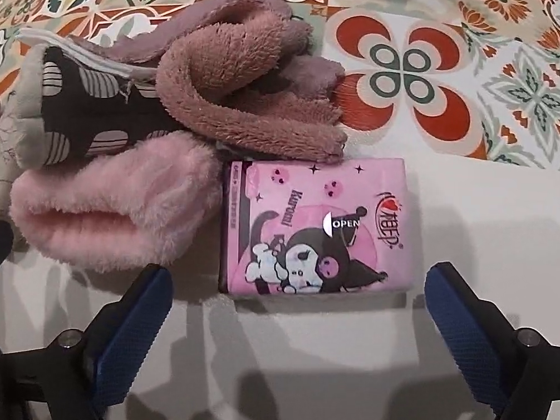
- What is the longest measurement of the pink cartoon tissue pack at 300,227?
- approx. 6.7 cm
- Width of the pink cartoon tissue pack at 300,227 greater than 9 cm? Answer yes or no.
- no
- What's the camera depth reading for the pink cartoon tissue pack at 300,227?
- approx. 11.9 cm
